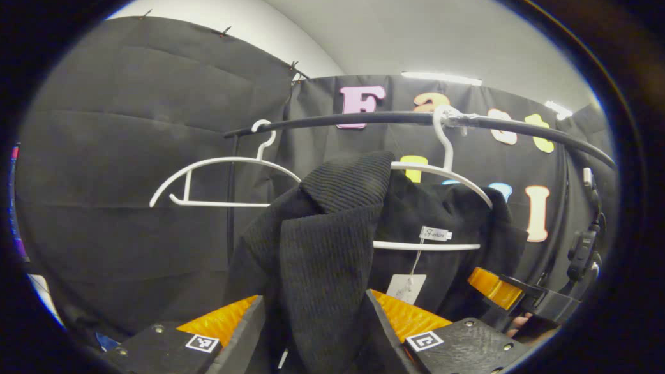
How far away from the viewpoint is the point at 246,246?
156 millimetres

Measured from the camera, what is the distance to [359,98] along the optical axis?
113.4 centimetres

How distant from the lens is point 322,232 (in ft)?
0.440

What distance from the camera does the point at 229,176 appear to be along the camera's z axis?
0.450m

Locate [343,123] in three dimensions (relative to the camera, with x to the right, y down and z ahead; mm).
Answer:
(19, -113, 307)

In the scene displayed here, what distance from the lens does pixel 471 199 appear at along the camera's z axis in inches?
10.04

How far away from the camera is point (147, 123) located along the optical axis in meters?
0.511

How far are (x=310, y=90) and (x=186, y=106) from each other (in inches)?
32.38

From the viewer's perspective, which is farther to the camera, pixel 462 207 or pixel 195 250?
pixel 195 250

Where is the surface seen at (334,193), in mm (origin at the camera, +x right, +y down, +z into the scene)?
(1, 5, 152)

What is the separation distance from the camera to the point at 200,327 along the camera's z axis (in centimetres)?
6.1

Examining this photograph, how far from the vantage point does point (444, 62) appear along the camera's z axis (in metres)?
2.053

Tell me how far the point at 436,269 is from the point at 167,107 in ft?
3.371

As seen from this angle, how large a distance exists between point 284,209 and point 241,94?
3.498 ft

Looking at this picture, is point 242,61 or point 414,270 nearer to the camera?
point 414,270

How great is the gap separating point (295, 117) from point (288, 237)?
1.220 metres

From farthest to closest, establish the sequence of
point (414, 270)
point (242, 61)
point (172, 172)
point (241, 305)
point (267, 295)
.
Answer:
point (242, 61), point (172, 172), point (414, 270), point (267, 295), point (241, 305)

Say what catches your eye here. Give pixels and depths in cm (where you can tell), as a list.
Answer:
- dark rail [388, 119]: 26.6 cm
- white hanger [446, 172]
- pale swing tag [406, 287]: 22.2 cm
- black knit garment [325, 249]: 13.0 cm
